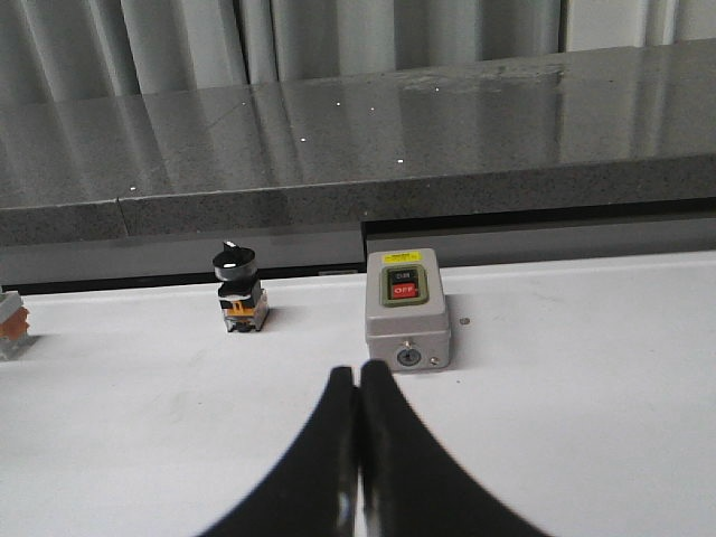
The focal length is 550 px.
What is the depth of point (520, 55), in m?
1.034
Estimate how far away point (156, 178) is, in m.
0.561
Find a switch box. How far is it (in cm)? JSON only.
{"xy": [406, 310], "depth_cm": 37.7}
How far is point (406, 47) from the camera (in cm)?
105.1
